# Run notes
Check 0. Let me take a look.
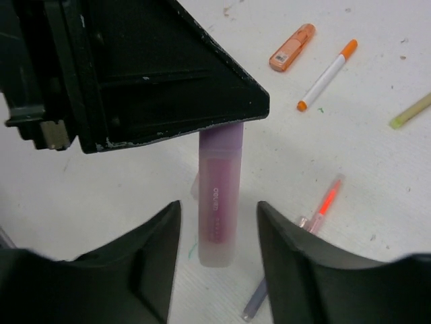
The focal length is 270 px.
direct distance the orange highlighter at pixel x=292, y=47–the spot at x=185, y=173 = 222 mm
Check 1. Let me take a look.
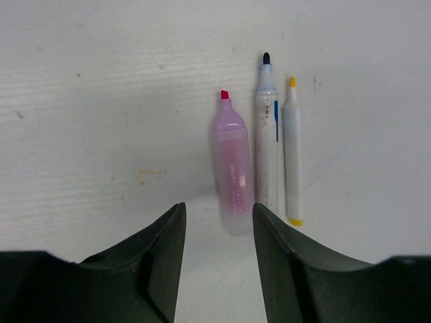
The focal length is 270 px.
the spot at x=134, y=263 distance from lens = 65 mm
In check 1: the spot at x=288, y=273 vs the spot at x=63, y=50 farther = the spot at x=63, y=50
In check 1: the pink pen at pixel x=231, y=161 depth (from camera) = 188 mm
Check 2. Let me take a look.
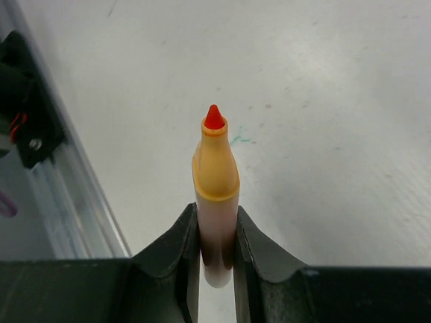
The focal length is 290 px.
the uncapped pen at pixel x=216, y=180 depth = 91 mm
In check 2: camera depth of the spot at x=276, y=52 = 241 mm
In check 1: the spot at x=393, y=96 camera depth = 210 mm
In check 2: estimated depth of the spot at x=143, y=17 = 315 mm
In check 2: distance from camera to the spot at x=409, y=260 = 183 mm
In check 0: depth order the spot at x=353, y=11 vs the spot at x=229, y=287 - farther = the spot at x=353, y=11
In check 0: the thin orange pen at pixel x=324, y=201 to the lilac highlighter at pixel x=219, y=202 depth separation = 139 mm
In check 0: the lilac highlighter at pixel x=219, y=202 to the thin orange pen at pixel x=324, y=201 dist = 180 mm
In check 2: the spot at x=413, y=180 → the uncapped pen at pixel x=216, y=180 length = 161 mm
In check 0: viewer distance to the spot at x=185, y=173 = 336 mm
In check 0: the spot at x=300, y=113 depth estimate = 333 mm
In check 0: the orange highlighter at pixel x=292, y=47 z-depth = 357 mm
